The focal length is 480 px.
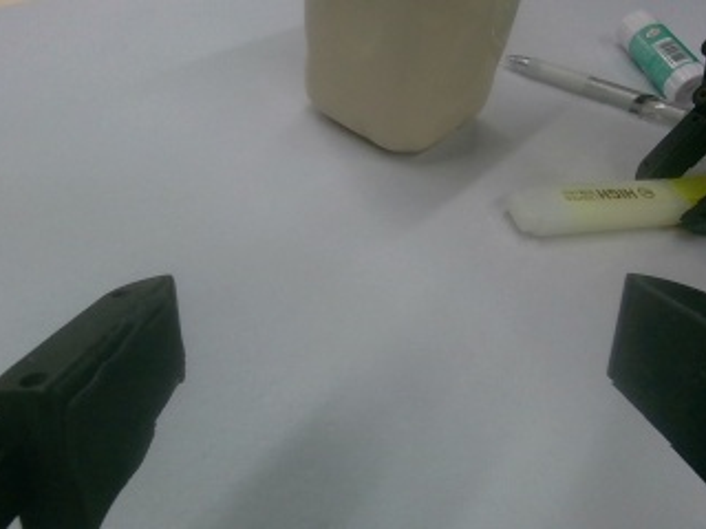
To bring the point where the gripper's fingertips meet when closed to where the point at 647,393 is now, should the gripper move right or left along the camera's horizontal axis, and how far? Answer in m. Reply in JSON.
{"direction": "right", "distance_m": 0.043}

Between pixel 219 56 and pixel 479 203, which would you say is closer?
pixel 479 203

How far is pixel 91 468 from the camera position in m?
0.062

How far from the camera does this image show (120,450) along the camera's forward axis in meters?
0.069

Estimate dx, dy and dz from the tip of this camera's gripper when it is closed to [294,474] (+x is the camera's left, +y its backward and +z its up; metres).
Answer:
(0.026, -0.025, -0.054)

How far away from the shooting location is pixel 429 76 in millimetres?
205

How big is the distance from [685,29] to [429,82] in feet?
1.071

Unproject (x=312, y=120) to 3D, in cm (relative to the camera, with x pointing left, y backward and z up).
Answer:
(2.2, -25.9, 7.8)

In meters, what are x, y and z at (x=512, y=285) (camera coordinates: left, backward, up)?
(-0.064, -0.194, -0.008)

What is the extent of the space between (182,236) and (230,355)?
0.200 ft

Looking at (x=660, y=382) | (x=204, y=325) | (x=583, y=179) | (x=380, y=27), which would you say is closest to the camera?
(x=660, y=382)

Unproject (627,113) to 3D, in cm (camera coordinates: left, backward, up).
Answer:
(-16.9, -29.5, 9.3)

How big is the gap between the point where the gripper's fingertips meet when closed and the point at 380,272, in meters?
0.079

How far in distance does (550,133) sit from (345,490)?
22.4 cm

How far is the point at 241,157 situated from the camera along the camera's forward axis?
0.765 feet

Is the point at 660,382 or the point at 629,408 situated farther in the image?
the point at 629,408

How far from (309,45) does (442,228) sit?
109 mm

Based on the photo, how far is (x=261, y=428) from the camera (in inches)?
5.77

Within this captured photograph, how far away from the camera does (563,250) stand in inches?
8.25

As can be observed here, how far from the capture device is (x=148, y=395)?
3.04 inches

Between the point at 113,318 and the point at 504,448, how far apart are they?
123 mm

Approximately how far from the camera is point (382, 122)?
0.740ft

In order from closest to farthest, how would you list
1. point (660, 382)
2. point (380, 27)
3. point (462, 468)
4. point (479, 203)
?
1. point (660, 382)
2. point (462, 468)
3. point (380, 27)
4. point (479, 203)

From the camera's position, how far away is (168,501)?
0.430 feet

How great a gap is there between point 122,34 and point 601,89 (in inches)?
12.05

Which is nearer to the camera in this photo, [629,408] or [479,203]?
[629,408]

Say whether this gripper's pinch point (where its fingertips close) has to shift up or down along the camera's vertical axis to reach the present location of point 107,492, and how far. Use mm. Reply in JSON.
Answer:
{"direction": "down", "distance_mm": 24}
